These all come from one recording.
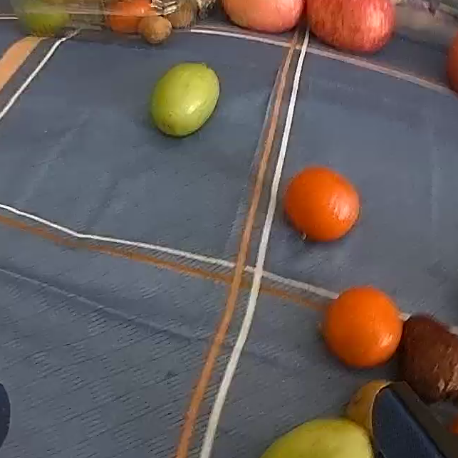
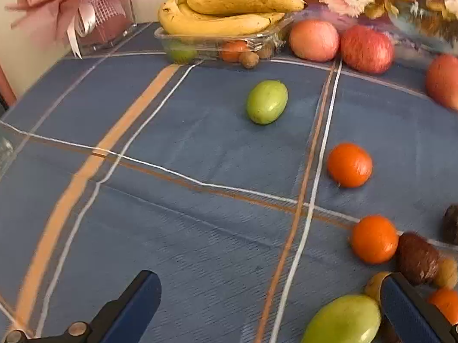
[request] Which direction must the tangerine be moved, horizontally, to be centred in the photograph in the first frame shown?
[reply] Left.
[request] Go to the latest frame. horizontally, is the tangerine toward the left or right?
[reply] Right.
